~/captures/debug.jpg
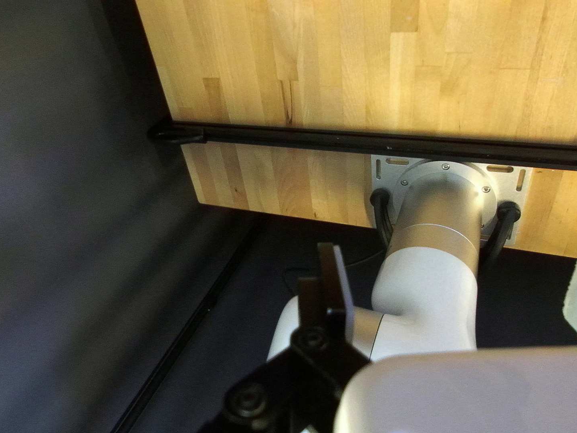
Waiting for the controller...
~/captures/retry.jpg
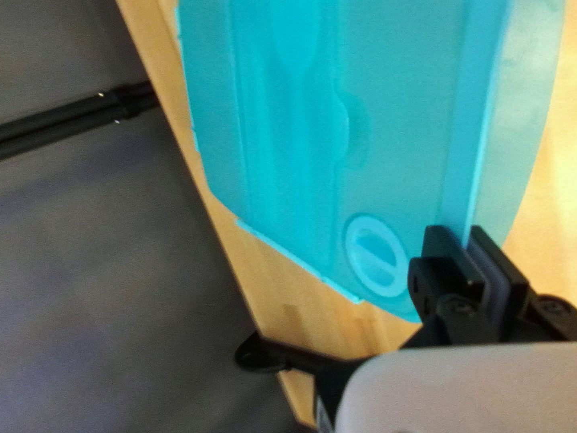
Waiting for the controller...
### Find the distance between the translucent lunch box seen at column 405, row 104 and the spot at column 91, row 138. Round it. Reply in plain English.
approx 22 inches

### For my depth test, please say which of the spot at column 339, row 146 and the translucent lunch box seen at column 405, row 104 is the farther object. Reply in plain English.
The spot at column 339, row 146 is further away.

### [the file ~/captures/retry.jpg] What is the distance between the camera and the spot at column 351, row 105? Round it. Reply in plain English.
Roughly 7 inches.

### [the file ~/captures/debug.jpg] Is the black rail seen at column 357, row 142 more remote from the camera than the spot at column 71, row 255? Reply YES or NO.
NO

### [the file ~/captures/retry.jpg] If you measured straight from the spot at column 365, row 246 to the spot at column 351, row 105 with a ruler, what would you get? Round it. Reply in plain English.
2 inches

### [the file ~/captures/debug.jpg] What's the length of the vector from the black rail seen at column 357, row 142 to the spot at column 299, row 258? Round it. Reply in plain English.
Roughly 22 inches.

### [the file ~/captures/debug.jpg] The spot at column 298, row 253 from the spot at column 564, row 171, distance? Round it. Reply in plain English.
26 inches

